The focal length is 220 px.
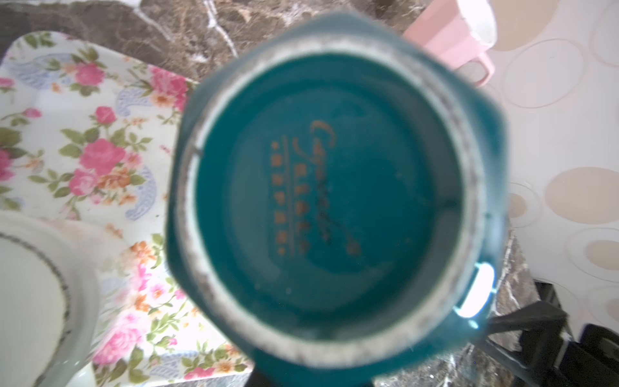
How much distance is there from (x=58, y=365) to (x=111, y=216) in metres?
0.101

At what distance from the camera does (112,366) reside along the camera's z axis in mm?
144

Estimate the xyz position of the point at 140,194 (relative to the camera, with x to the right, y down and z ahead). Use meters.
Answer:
(-0.129, 0.001, 0.167)

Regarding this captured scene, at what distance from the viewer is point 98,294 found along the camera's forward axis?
0.095 metres

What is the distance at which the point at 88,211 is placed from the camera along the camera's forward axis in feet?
0.498

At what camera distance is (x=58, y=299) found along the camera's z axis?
0.083 m

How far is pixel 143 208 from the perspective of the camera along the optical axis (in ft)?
0.546

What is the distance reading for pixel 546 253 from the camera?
47.0 centimetres

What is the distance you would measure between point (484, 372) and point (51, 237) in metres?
0.497

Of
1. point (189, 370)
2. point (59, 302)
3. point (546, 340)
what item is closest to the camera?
point (59, 302)

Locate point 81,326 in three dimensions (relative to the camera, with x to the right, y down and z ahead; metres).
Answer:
(-0.091, 0.050, 0.087)

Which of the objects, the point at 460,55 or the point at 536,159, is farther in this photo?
the point at 536,159

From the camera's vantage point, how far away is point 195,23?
213mm

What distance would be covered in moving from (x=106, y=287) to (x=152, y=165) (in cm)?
9.8

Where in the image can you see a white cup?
(26, 302)

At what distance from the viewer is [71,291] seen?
0.085m

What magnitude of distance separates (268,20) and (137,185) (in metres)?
0.221

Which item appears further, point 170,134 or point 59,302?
point 170,134
